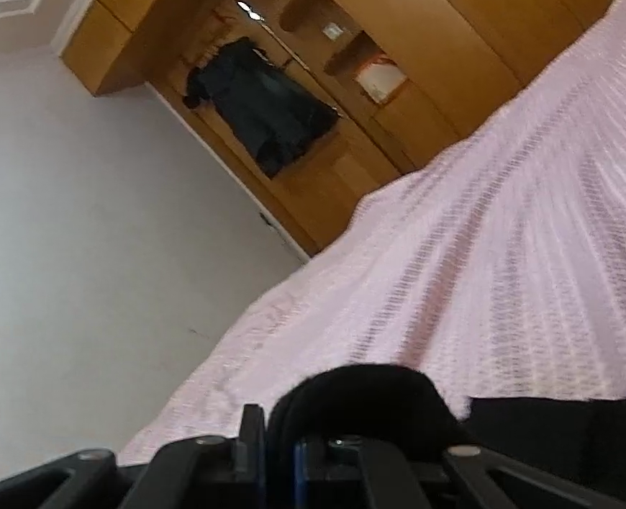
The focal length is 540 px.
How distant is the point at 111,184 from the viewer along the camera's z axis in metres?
2.985

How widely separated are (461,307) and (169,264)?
2.709 m

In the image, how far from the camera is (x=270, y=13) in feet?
10.541

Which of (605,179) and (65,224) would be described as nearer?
(605,179)

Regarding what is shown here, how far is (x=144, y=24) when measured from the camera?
9.978ft

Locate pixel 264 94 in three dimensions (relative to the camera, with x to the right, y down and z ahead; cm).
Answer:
(-29.3, -100.6, 325.8)

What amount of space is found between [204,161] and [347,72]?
4.006 ft

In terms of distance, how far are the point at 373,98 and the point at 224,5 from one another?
133.1cm

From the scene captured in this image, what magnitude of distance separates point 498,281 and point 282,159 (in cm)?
314.8

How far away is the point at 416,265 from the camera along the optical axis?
2.017 feet

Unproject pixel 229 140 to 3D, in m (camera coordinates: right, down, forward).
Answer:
(-0.591, -0.820, 3.756)

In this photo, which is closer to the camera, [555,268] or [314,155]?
[555,268]

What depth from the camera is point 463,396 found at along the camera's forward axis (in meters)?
0.300

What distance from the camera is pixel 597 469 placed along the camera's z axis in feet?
0.558

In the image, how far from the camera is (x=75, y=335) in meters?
2.299

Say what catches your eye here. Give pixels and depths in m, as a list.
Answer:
- dark coat [264, 109]: 3.262 m
- bedspread [624, 217]: 0.308 m

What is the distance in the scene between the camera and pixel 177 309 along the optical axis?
2.808m
